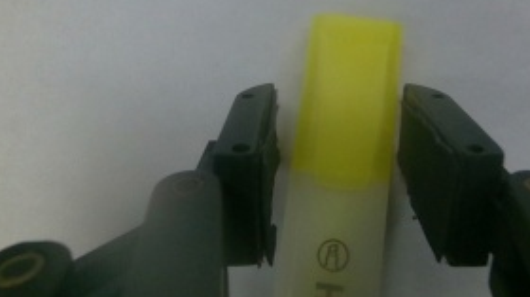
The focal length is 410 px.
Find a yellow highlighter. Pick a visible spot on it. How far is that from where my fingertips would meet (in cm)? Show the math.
Where the fingertips would meet: at (334, 123), depth ≈ 11.2 cm
Yellow highlighter: at (328, 258), depth ≈ 9.4 cm
Forward = object depth − fingertip depth = 9.4 − 11.2 = -1.8 cm
Right of the fingertips ≈ -0.3 cm
Down from the fingertips ≈ 3.0 cm
Total distance = √(forward² + right² + down²) = √((-1.8)² + (-0.3)² + 3.0²) = 3.5 cm
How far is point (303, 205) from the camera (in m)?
0.097
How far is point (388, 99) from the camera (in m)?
0.099
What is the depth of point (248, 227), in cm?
7.3
